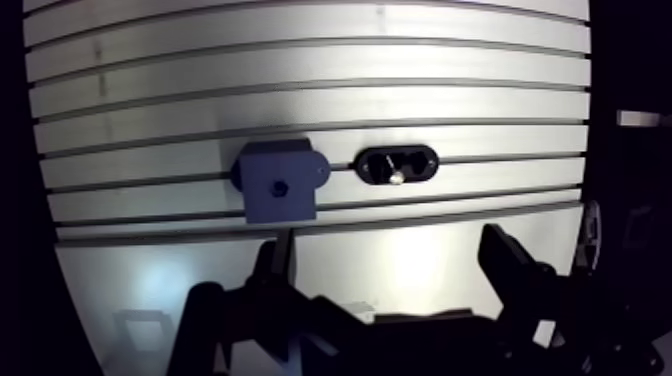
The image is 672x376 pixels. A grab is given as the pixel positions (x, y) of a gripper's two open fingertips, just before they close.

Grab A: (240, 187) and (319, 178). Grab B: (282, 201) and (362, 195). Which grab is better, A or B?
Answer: A

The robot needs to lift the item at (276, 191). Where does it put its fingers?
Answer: [[238, 181], [320, 177]]

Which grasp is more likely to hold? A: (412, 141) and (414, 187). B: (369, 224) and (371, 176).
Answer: A

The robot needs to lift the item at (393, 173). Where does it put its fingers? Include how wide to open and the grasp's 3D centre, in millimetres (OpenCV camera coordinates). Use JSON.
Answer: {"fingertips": [[399, 141], [400, 192]], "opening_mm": 61, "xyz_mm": [92, -29, 447]}

